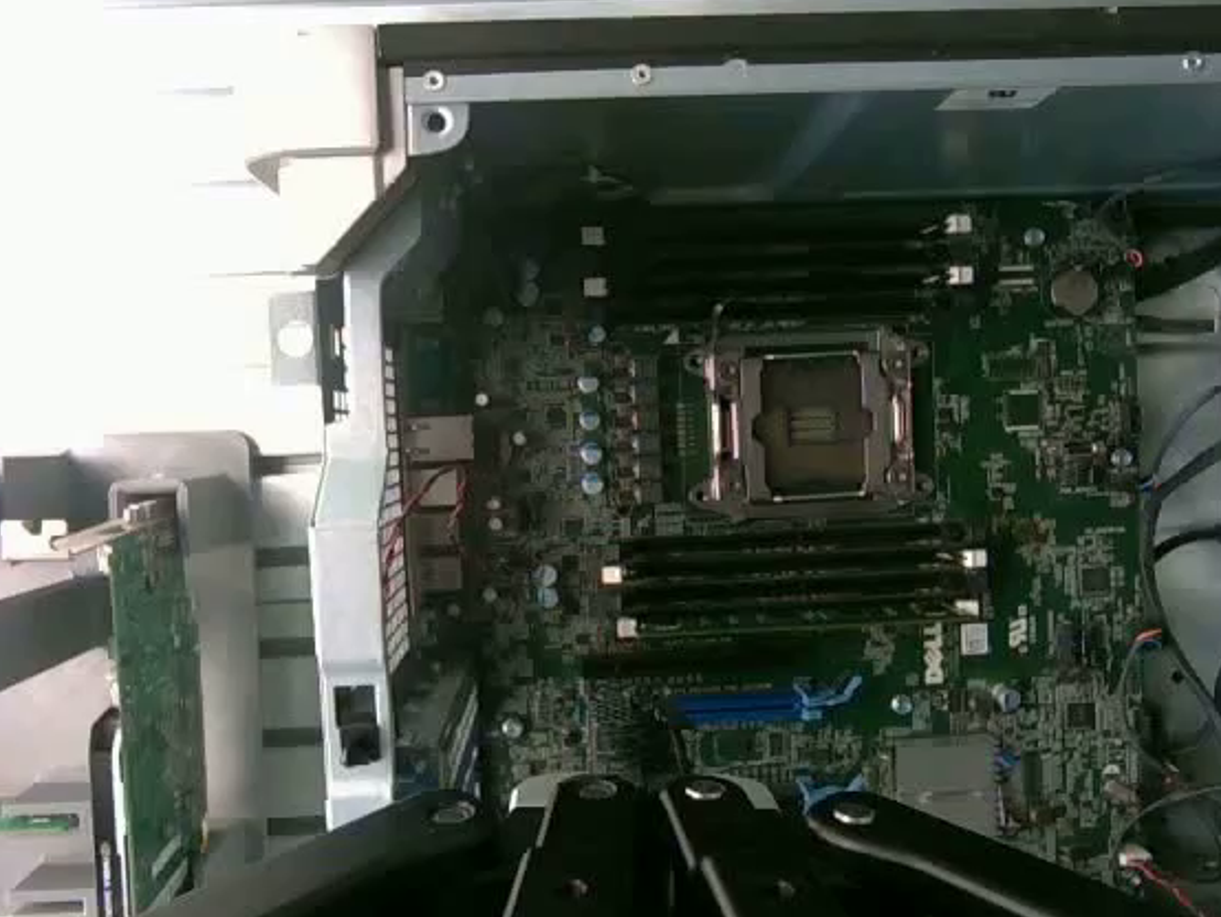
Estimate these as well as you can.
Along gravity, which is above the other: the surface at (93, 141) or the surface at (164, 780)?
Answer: The surface at (164, 780).
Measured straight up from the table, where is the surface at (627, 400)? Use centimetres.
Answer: Roughly 1.6 centimeters.
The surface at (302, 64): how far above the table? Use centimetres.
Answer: Roughly 16.7 centimeters.
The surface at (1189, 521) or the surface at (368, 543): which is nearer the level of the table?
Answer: The surface at (1189, 521).
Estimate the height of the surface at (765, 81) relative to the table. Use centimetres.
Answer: Roughly 16.0 centimeters.
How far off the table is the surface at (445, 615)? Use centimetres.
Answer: Roughly 2.8 centimeters.
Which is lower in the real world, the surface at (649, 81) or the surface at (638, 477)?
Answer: The surface at (638, 477).
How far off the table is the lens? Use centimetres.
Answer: Roughly 37.4 centimeters.
